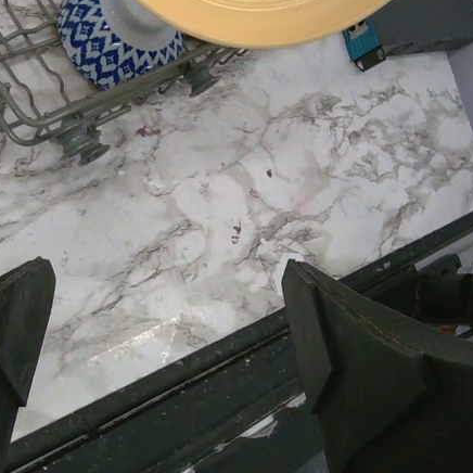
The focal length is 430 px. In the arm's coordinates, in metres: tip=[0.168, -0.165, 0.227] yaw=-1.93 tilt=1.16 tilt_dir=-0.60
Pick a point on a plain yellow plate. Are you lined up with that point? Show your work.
Plain yellow plate: at (252, 0)
Where the gripper would land if lowered vertically: (49, 295)
Gap right in the image: about 0.058 m
Gap up in the image: about 0.146 m
Image right, in the arm's axes = (cos(yaw), sin(yaw)) = (cos(-1.93), sin(-1.93)) = (-0.352, -0.936)
Image up, in the arm's axes = (-sin(yaw), cos(yaw)) = (0.936, -0.352)
Move = gap right * image right + gap up * image up = 0.058 * (-0.352, -0.936) + 0.146 * (0.936, -0.352) = (0.116, -0.106) m
New position = tip + move = (0.168, -0.165) + (0.116, -0.106) = (0.284, -0.271) m
Length of the move = sqrt(0.116^2 + (-0.106)^2) = 0.157 m
Lined up (within 0.02 m)? 0.157 >= 0.02, so no
